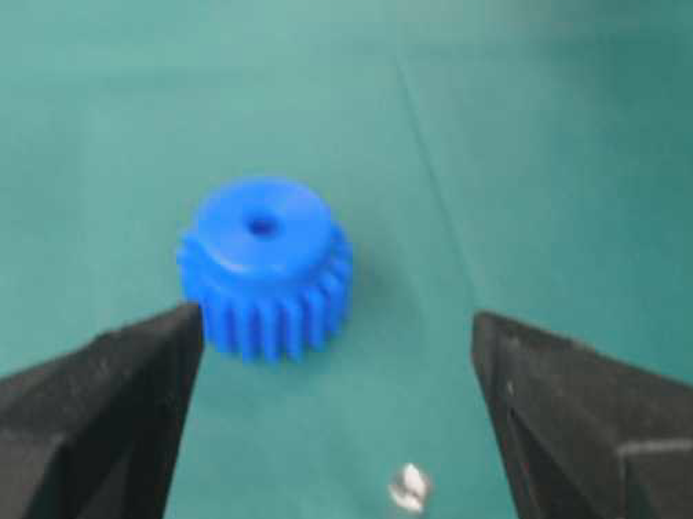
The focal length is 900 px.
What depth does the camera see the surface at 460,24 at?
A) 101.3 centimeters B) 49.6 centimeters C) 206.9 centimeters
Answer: B) 49.6 centimeters
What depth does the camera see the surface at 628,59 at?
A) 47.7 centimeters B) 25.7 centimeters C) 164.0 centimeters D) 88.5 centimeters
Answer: A) 47.7 centimeters
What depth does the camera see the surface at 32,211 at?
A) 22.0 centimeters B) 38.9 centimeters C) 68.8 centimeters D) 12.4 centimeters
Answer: B) 38.9 centimeters
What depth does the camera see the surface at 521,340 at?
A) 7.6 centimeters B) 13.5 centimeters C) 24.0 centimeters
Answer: B) 13.5 centimeters
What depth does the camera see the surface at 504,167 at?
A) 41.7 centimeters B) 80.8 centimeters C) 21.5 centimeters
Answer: A) 41.7 centimeters
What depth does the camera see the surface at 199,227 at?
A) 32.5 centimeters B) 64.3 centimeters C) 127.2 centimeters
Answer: A) 32.5 centimeters
